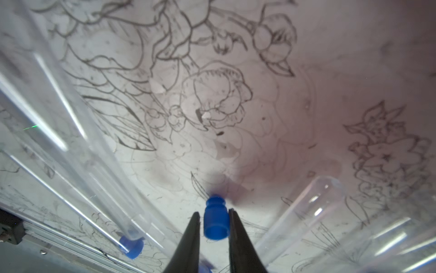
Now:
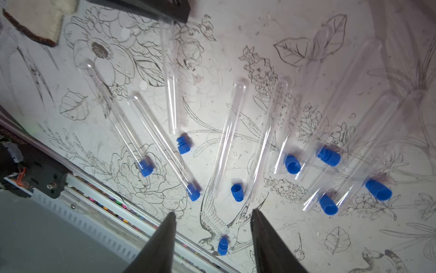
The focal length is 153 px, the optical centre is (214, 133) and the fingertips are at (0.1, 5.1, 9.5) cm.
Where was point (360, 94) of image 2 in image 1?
out of view
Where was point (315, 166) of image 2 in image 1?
out of view
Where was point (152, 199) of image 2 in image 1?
[145, 261]
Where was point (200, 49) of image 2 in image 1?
[245, 93]
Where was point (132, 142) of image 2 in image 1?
[103, 214]
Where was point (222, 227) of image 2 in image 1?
out of view
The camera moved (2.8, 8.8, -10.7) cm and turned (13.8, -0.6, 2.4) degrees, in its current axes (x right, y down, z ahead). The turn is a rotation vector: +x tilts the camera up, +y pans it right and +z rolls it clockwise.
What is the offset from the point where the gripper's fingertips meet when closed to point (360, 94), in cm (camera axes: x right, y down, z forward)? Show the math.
Same point in image 1: out of view, so can't triangulate
Estimated depth ≈ 16.1 cm
Right of the camera ≈ 15.4 cm
Down from the camera ≈ -3.9 cm
Offset = (right, down, depth) − fingertips = (15.4, -3.9, 16.1) − (0.1, 5.1, 9.5) = (15.3, -9.0, 6.6) cm
Between the fingers? no
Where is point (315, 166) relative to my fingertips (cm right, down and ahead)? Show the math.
Same point in image 1: out of view, so can't triangulate
Estimated depth ≈ 19.2 cm
Right of the camera ≈ 12.7 cm
Down from the camera ≈ 3.8 cm
Offset = (right, down, depth) − fingertips = (12.7, 3.8, 19.2) − (0.1, 5.1, 9.5) = (12.6, -1.3, 9.7) cm
Between the fingers? no
